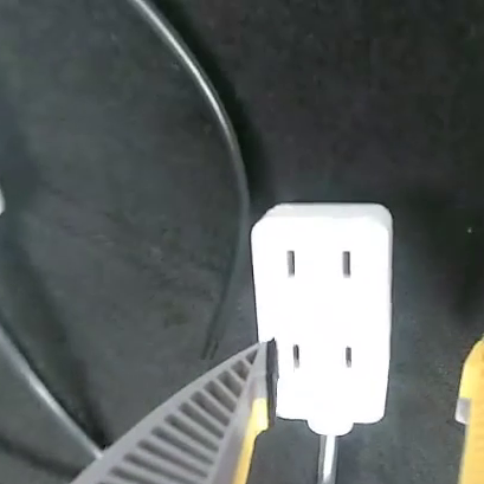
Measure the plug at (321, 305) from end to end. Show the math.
Actual size ≈ 6.0 cm
Edge pixels: (321, 204), (321, 433)
Size in pixels = 433 - 204 = 229 px
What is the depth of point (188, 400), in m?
0.10
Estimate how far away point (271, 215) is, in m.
0.13
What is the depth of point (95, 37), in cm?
14.3
